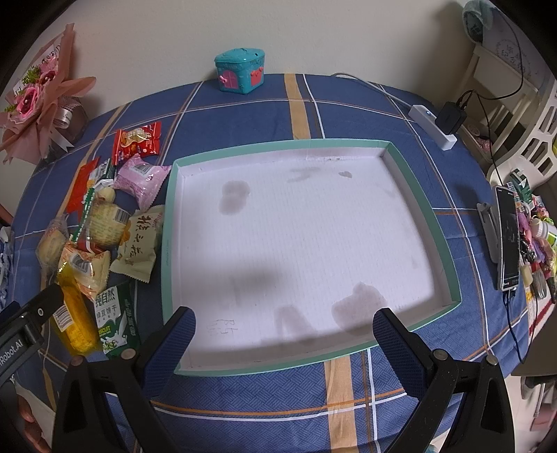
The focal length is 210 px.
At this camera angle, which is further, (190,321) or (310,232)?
(310,232)

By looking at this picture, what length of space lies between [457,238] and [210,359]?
0.339 metres

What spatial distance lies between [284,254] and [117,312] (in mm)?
180

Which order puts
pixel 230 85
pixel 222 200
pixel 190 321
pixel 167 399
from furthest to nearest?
pixel 230 85, pixel 222 200, pixel 167 399, pixel 190 321

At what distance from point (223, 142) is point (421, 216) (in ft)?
0.923

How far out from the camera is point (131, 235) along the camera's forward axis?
19.5 cm

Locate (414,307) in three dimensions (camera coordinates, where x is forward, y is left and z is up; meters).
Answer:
(0.191, -0.141, -0.066)

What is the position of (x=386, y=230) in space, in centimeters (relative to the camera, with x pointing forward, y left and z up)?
(22.4, -11.9, 1.7)

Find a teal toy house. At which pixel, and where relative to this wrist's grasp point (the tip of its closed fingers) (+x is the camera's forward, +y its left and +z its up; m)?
[240,70], offset (0.151, 0.074, 0.346)

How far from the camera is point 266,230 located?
0.218 meters

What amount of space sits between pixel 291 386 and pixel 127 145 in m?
0.375

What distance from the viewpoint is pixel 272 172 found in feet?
0.815

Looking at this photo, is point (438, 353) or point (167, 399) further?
point (167, 399)

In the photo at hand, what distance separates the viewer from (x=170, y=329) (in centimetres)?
7.9

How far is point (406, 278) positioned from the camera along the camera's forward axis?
203 millimetres

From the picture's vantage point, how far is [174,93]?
1.137ft

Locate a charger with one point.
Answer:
[450,118]

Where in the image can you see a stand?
(488,235)

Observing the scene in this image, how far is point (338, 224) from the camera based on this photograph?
224 millimetres

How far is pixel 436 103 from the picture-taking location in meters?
0.410
